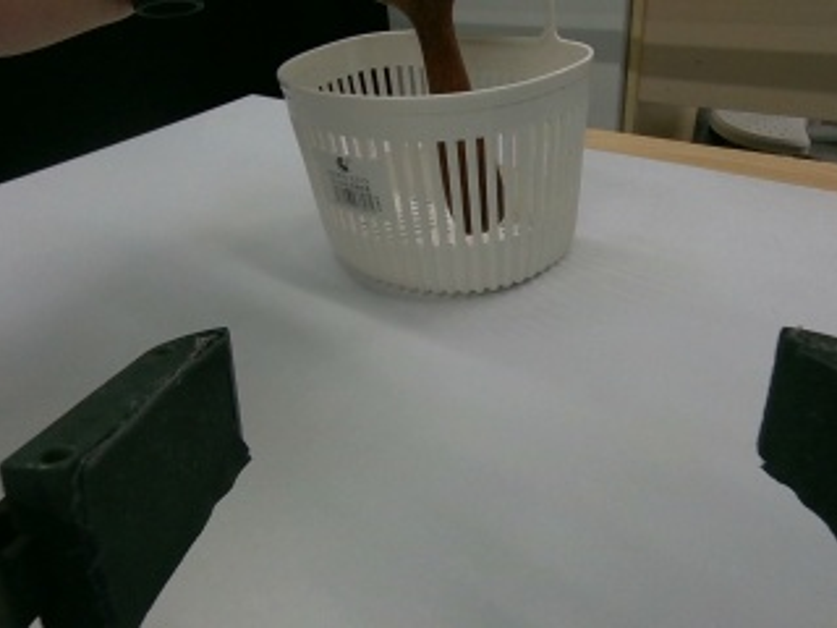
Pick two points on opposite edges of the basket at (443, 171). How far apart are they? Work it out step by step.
True span ≈ 13.4 cm
Edge pixels: (311, 184), (581, 134)
Apparent span = sqrt((581 - 311)^2 + (184 - 134)^2) = 275 px
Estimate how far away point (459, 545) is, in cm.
17.8
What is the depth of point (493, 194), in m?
0.26
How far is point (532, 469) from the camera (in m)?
0.20
